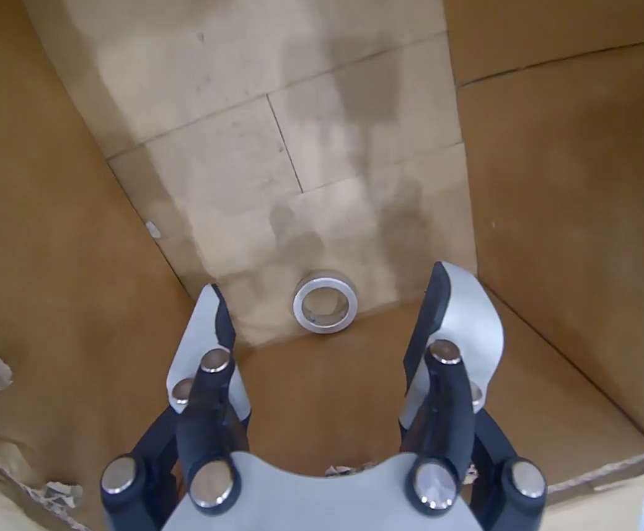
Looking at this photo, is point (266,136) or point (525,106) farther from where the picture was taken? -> Point (266,136)
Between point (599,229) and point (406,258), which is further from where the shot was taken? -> Point (406,258)
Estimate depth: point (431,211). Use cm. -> 21.6 centimetres
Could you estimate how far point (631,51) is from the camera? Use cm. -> 7.1 centimetres
